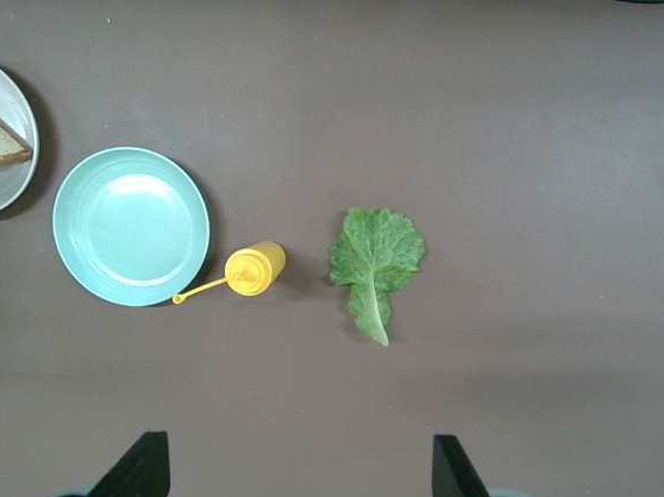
Which side should the leaf at [376, 253] be moved toward, right or left in this photo, to come in line with the gripper?
Left.

Assuming the gripper does not move, does the yellow squeeze bottle at [253, 267] need to slide leftward to line up with it?
No.

Advancing 70 cm: do the gripper fingertips stop short of the yellow squeeze bottle at [253, 267]?
No.

For the gripper to reach the leaf at [376, 253], is the correct image-space direction down or up?
Up.

Which vertical direction in the image takes the gripper toward the yellow squeeze bottle at [253, 267], down or up?
Up.

